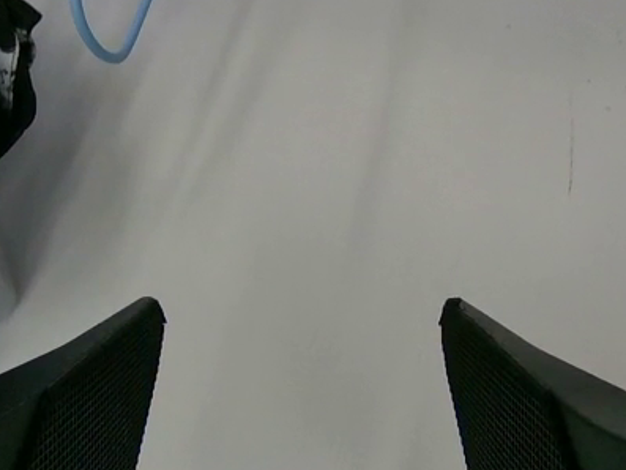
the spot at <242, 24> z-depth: 60.2 cm.
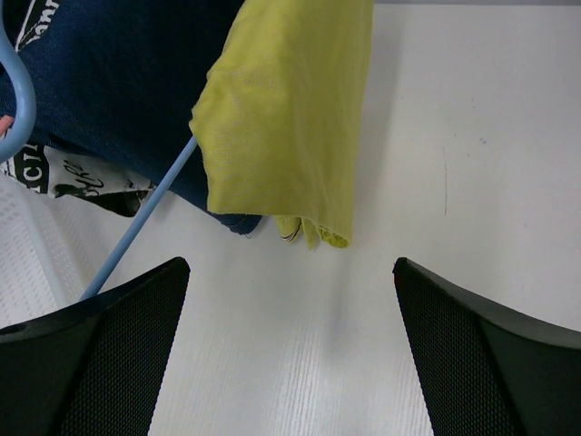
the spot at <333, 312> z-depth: 40.7 cm.
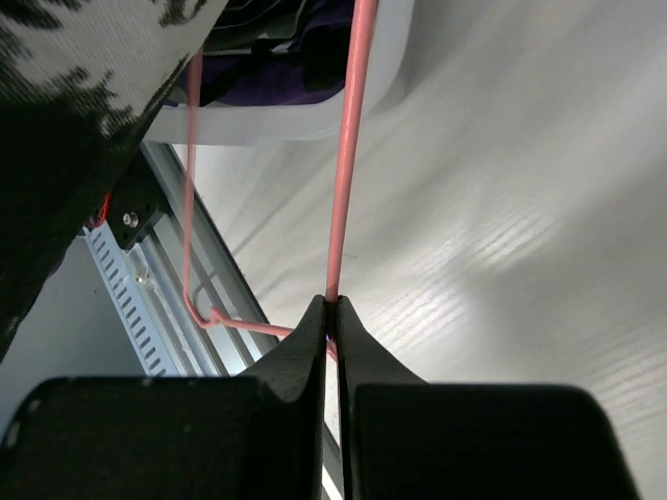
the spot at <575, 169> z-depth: 20.2 cm.
